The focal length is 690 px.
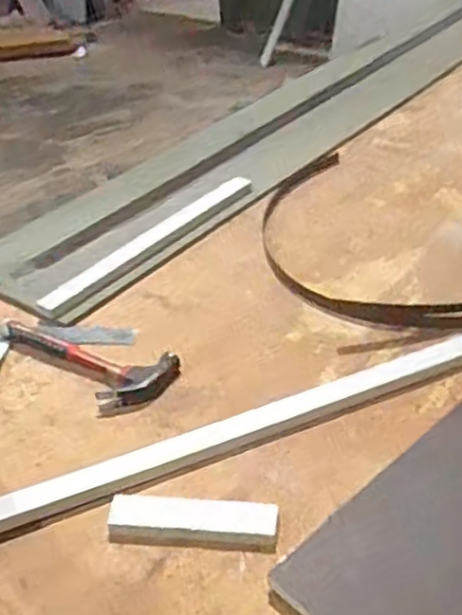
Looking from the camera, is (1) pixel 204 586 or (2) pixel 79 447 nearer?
(1) pixel 204 586

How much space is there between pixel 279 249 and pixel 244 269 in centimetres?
8.1

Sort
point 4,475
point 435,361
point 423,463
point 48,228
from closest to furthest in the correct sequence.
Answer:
point 423,463, point 4,475, point 435,361, point 48,228

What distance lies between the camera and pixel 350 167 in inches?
55.07

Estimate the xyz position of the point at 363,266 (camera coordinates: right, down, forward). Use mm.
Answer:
(204, -60, 1085)

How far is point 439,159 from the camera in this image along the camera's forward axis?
1.390 m

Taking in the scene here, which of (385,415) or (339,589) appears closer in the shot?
(339,589)

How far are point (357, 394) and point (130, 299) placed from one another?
39.5 cm

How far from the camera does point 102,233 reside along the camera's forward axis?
48.05 inches

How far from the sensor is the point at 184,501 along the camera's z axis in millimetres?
726

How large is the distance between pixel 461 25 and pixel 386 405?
1.510 meters

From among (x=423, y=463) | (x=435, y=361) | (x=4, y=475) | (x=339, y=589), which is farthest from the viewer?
(x=435, y=361)

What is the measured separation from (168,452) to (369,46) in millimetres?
1446

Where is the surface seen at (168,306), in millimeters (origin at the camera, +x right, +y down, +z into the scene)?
(-94, 1, 1050)

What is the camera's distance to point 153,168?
144.3 cm

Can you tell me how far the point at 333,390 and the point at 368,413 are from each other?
2.03 inches

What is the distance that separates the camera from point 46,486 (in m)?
0.746

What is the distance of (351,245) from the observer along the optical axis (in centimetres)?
115.7

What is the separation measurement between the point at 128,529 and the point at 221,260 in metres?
0.543

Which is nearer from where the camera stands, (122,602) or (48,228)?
(122,602)

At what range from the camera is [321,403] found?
84.1 centimetres

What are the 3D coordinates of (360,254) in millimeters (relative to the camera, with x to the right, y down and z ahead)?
(209, -83, 1146)

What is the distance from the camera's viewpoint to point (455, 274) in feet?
3.523
